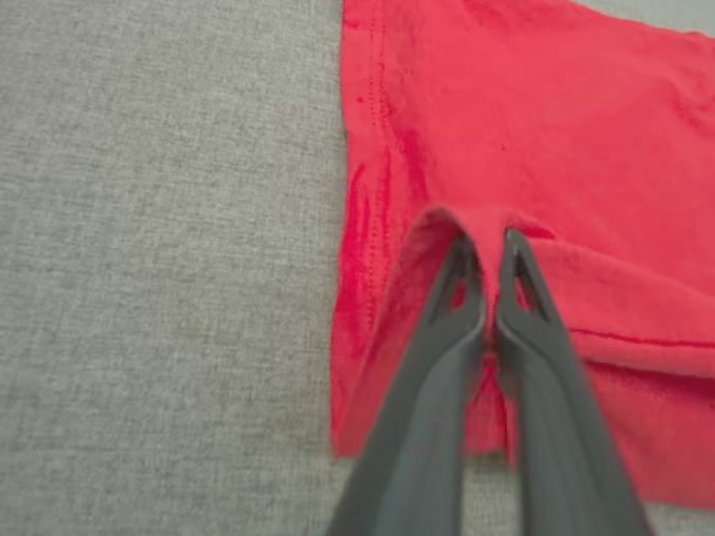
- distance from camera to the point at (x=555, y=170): 198 mm
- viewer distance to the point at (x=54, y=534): 133 mm
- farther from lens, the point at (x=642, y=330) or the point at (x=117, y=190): the point at (x=117, y=190)
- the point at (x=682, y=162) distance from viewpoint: 217 mm
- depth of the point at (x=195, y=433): 144 mm
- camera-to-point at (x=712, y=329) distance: 144 mm
